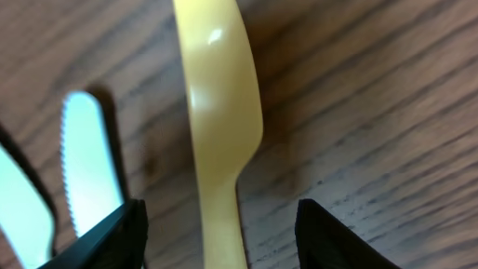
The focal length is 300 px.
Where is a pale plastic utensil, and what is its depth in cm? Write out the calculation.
Pixel: (220, 74)
Edge pixels: (188, 104), (258, 95)
Size in pixels = √((258 − 188)² + (104 − 95)²) = 71 px
True size ≈ 2.3 cm
Depth = focal length × true size / size in pixels = 300 × 2.3 / 71 = 9.7 cm
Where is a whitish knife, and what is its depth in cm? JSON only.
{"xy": [92, 186], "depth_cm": 10.7}
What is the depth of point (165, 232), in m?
0.114
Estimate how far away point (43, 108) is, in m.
0.106
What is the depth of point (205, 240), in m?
0.112
